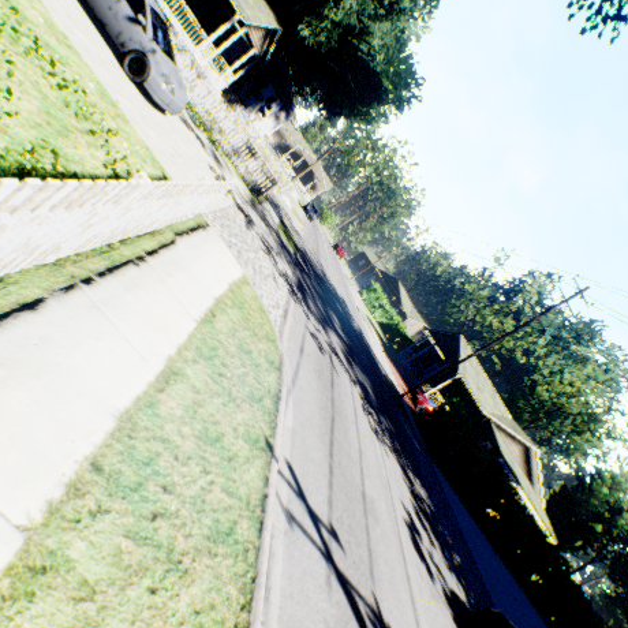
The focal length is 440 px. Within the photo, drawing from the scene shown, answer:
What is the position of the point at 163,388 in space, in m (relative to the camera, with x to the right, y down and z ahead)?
(-1.57, 0.78, 4.46)

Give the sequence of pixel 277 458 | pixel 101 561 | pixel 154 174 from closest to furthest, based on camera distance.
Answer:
pixel 101 561, pixel 277 458, pixel 154 174

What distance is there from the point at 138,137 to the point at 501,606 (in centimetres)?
1956

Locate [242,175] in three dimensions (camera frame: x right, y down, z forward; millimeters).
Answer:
(-3342, -6311, 20313)

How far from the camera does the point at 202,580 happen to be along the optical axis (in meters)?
3.36

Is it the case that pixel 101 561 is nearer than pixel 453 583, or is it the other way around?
pixel 101 561

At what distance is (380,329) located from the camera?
5731 cm

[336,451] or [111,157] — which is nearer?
[111,157]

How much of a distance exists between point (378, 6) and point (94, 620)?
3973cm

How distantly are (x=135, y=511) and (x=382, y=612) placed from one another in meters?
4.91

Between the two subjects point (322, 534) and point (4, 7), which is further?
point (4, 7)

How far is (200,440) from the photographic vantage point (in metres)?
4.50

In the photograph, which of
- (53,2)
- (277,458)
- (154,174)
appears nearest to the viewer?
(277,458)

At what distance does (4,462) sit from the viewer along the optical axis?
99.5 inches

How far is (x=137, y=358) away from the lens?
4379mm

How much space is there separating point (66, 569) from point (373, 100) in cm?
3608

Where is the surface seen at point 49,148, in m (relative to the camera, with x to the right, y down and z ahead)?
(-3.37, -2.09, 5.58)

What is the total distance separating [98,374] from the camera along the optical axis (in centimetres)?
372

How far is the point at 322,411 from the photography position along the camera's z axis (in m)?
9.72

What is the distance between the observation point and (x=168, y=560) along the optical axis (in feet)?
10.4

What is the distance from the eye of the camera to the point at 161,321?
5.30 meters

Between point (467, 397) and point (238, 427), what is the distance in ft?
132

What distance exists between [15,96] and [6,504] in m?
5.39
